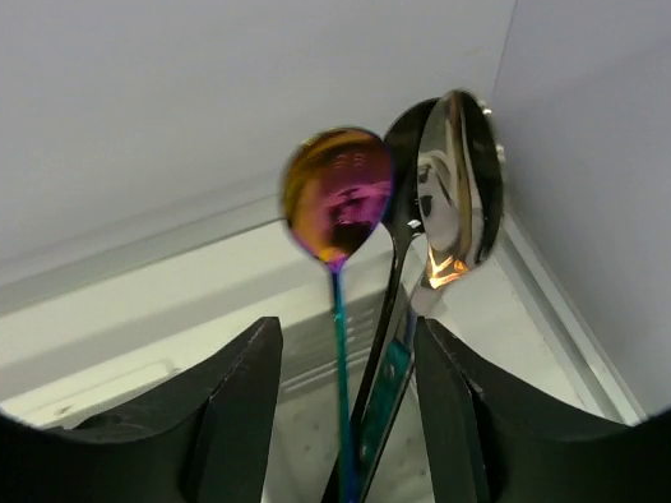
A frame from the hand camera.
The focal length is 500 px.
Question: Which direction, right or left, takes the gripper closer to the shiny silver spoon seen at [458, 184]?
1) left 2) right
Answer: 2

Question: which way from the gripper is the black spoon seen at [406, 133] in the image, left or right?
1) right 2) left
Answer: 1

